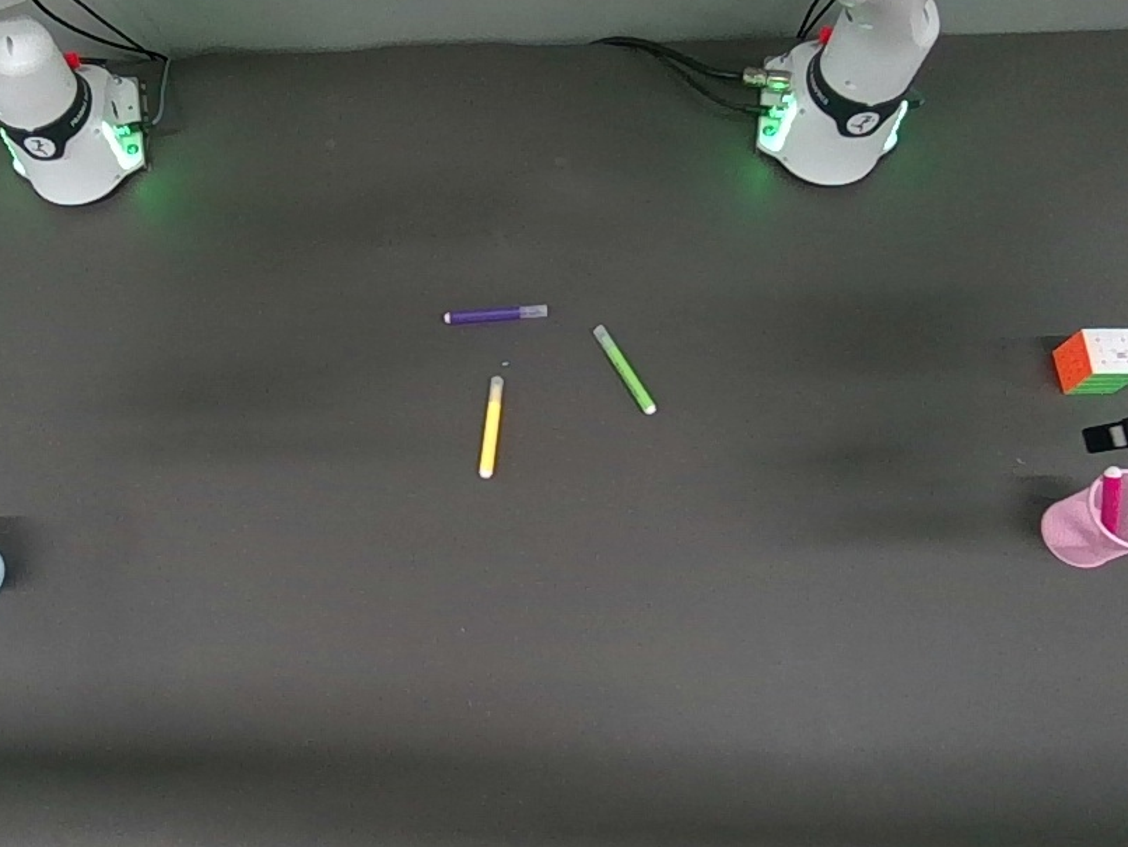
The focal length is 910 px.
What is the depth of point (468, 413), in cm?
113.3
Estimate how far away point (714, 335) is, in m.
1.151
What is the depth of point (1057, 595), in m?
1.020
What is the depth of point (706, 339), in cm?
115.1
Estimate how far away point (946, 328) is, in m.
1.144
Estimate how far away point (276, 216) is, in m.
1.246
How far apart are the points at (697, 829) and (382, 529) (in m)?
0.473
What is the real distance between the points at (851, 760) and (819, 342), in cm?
50.2
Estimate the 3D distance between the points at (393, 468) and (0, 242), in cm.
64.0
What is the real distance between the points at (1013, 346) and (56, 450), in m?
1.196
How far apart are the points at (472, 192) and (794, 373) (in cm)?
48.1
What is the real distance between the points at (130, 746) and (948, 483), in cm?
98.5
